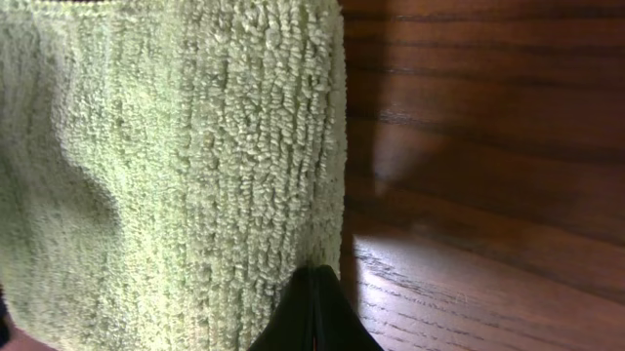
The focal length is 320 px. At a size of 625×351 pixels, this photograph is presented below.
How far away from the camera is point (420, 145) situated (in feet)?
0.306

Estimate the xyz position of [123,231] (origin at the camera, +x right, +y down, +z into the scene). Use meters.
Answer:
(-0.081, 0.025, 0.136)

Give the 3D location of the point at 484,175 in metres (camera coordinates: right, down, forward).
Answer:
(0.049, 0.000, 0.088)

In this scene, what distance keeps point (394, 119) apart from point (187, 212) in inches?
3.10

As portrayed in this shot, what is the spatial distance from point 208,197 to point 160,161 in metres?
0.025

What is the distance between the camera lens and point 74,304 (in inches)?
6.18

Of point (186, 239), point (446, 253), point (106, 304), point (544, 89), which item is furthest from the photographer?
point (106, 304)

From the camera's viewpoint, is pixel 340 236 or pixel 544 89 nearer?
pixel 544 89

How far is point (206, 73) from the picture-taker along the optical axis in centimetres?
10.2

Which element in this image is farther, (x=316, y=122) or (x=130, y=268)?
(x=130, y=268)

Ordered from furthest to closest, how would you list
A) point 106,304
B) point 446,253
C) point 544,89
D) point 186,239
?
point 106,304
point 186,239
point 446,253
point 544,89

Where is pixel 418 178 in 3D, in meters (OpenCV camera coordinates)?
(0.033, 0.001, 0.096)

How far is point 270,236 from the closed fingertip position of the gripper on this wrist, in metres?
0.022

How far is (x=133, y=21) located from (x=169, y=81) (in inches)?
1.03

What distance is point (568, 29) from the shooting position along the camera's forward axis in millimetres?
73

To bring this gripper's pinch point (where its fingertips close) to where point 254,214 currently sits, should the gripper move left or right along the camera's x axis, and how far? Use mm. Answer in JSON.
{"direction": "left", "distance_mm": 18}

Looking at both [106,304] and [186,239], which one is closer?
[186,239]

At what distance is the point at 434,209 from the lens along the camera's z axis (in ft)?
0.316

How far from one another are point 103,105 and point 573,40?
0.501 feet

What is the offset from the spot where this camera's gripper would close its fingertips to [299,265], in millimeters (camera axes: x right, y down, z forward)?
(-3, -5, 8)

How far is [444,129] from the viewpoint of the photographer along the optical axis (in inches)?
3.52

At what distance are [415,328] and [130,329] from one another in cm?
12.8

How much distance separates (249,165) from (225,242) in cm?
3.0

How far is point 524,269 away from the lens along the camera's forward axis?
9.0 cm

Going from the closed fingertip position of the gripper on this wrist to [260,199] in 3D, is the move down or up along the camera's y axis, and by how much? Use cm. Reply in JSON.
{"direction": "up", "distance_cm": 2.7}

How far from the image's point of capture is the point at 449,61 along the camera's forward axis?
0.085 meters

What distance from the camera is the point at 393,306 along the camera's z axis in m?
0.111
